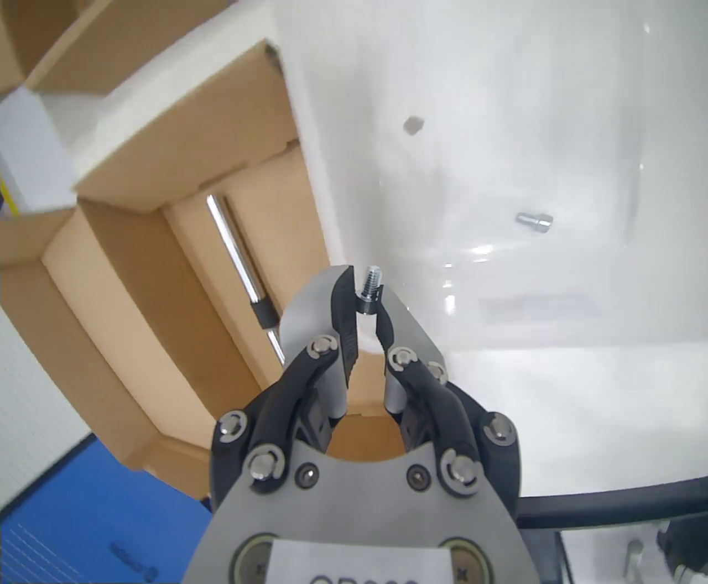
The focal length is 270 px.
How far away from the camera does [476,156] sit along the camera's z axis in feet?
0.573

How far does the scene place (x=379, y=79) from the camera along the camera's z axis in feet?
0.559

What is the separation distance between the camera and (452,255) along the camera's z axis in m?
0.206

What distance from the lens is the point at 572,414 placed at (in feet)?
0.769

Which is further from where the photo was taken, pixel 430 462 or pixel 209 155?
pixel 209 155

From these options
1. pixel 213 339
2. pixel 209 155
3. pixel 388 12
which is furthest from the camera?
pixel 213 339

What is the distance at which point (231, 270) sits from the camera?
0.880 ft

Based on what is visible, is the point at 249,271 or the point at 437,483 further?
the point at 249,271

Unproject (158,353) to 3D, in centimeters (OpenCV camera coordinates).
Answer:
(-19.5, 6.1, 26.7)

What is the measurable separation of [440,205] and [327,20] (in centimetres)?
14.3

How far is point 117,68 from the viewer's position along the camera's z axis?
0.195 m

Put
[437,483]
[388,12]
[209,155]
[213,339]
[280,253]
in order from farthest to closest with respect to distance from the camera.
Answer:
1. [213,339]
2. [280,253]
3. [209,155]
4. [388,12]
5. [437,483]

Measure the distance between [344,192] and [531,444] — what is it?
1.013ft

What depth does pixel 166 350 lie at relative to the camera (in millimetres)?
259

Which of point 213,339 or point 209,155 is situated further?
point 213,339

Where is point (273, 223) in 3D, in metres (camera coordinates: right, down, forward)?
(-0.065, -0.063, 0.236)

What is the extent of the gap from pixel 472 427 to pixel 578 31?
8.67 inches

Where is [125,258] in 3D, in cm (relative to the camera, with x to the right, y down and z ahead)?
(-20.8, -3.4, 24.0)

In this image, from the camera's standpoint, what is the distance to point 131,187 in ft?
0.713

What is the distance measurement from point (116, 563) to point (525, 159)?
1.648 m

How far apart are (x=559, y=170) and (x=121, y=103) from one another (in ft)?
1.188

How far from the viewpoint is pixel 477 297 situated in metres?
0.214

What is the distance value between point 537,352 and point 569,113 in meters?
0.176
